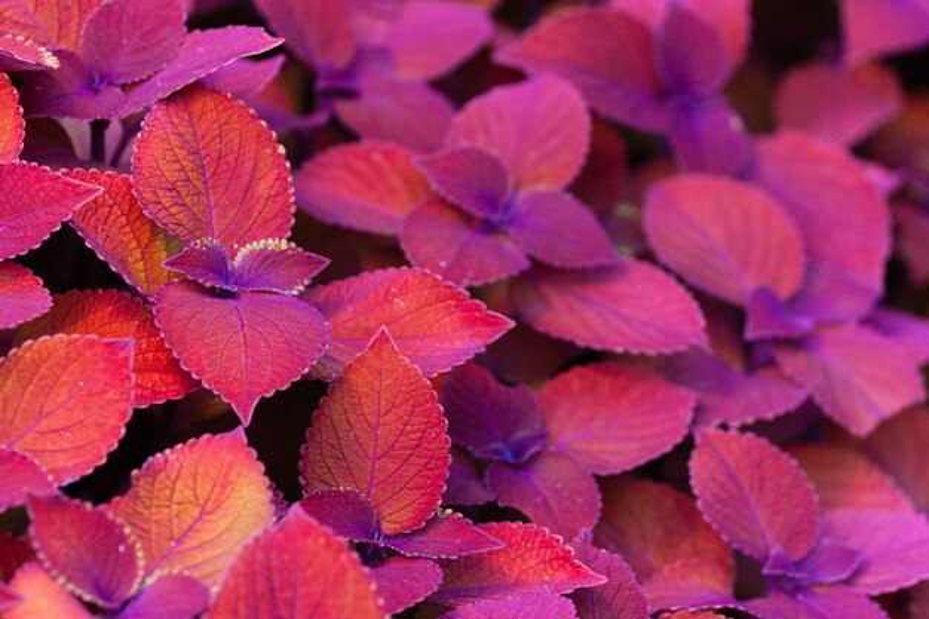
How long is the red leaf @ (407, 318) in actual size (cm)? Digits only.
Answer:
6.9
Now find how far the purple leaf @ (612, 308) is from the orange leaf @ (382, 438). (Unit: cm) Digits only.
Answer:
15.2
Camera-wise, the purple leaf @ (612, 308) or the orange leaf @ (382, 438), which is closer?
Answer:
orange leaf
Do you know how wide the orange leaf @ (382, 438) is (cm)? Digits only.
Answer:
4.4
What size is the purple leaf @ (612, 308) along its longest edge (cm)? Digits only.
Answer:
7.2
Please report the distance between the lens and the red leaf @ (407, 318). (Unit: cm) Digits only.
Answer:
55.8
